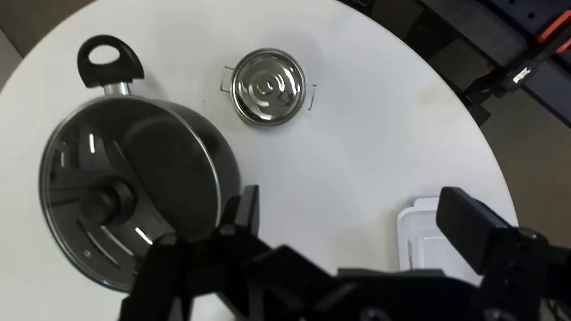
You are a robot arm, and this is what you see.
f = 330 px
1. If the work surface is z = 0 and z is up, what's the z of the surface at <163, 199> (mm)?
Roughly 22 millimeters.
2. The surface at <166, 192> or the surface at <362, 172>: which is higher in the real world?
The surface at <166, 192>.
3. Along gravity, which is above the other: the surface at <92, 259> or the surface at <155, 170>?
The surface at <92, 259>.
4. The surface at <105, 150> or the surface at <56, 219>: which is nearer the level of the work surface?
The surface at <105, 150>.
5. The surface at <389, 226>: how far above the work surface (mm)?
Roughly 0 millimeters.
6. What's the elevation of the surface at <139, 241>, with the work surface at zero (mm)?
Roughly 49 millimeters.
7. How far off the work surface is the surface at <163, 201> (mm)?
Roughly 22 millimeters.
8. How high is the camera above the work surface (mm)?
Roughly 461 millimeters.
